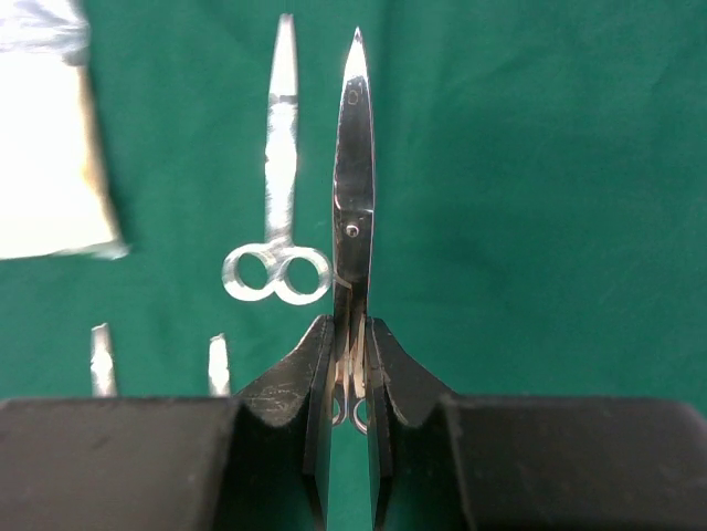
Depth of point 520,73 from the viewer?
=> Point 520,73 sits 203 mm from the camera.
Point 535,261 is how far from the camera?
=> The range from the camera to point 535,261 is 224 mm.
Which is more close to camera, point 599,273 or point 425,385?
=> Of point 599,273 and point 425,385, the lower depth value goes to point 425,385.
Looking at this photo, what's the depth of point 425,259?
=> From the lens, point 425,259 is about 224 mm away.
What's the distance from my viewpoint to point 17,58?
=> The camera is separated from point 17,58 by 197 mm.
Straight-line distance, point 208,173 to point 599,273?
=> Point 208,173 and point 599,273 are 207 mm apart.
